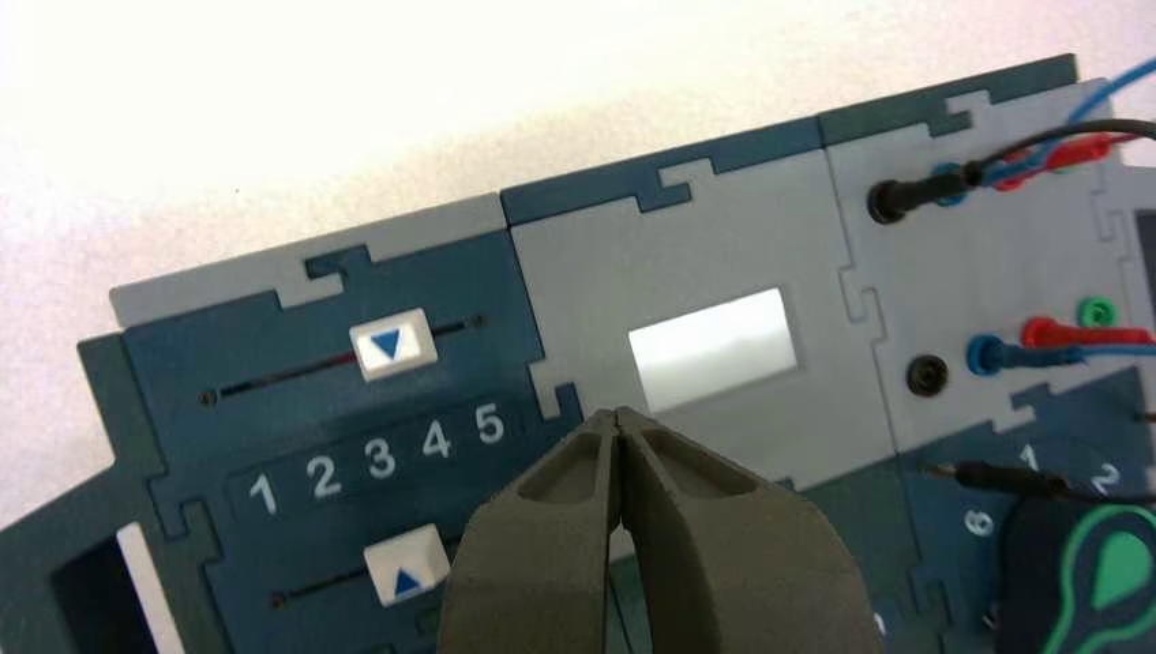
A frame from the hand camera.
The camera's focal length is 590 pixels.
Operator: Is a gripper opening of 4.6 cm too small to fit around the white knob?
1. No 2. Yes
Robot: 1
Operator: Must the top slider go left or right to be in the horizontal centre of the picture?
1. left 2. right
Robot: 2
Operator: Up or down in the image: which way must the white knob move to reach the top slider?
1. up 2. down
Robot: 1
